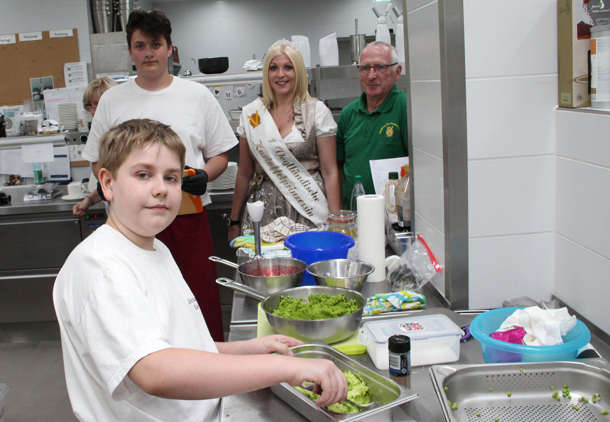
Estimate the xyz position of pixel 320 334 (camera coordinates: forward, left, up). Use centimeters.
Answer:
(120, -4, -29)

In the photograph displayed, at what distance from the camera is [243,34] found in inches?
249

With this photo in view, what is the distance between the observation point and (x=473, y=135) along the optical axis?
140 cm

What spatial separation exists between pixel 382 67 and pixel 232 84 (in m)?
1.28

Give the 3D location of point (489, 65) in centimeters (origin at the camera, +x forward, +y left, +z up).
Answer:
(137, -49, 39)

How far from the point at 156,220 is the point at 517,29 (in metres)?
1.05

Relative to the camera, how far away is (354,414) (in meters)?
0.90

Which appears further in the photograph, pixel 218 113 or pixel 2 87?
pixel 2 87

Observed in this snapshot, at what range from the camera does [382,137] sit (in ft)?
8.51

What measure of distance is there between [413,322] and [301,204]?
1465mm

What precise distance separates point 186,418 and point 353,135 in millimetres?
1886

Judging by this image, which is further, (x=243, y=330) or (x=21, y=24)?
(x=21, y=24)

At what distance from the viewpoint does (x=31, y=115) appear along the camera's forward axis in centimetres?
410

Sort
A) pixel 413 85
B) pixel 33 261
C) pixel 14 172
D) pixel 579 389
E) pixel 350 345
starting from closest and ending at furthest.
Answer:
1. pixel 579 389
2. pixel 350 345
3. pixel 413 85
4. pixel 33 261
5. pixel 14 172

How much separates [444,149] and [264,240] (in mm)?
906

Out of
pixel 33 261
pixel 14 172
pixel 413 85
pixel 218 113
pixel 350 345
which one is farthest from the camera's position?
pixel 14 172

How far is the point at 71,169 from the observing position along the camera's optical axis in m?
4.18

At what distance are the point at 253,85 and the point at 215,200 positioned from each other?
847 mm

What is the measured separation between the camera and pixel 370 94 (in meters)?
2.66

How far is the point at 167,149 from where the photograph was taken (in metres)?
1.08

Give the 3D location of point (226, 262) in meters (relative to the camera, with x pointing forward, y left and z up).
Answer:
(1.67, 0.26, -0.17)

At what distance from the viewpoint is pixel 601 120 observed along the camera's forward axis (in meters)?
1.17
